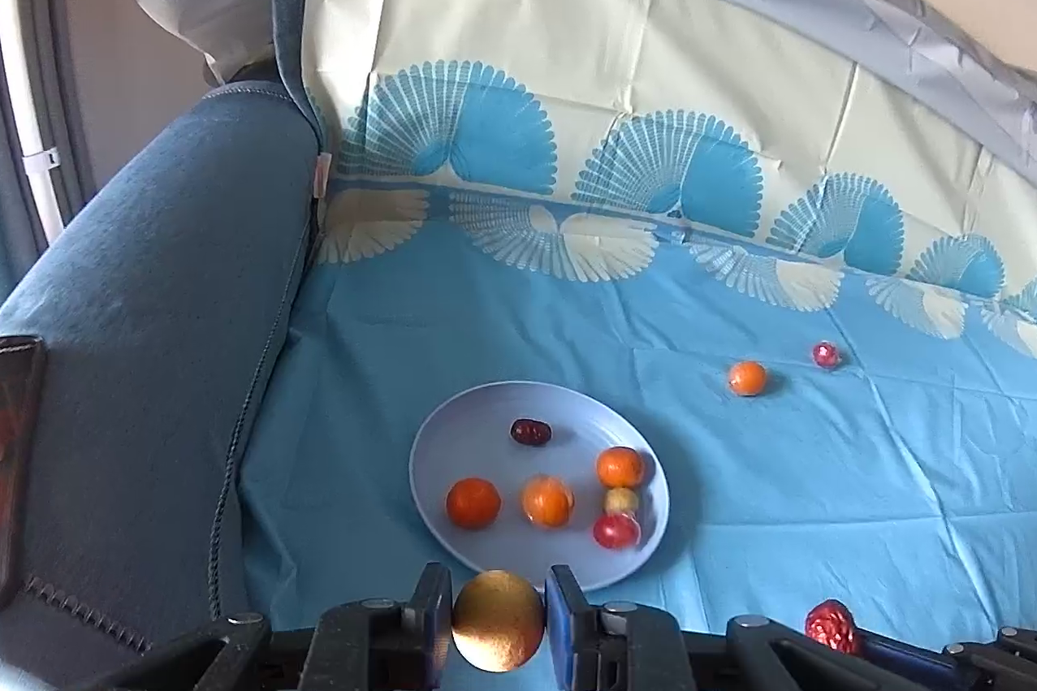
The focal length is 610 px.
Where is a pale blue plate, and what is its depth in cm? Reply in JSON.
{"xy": [466, 438], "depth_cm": 47.5}
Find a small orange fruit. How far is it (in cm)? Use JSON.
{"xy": [470, 500], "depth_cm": 41.8}
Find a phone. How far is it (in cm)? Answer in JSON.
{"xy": [1, 383], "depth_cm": 23.4}
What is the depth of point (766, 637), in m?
0.091
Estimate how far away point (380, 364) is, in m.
0.530
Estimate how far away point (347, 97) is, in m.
0.611
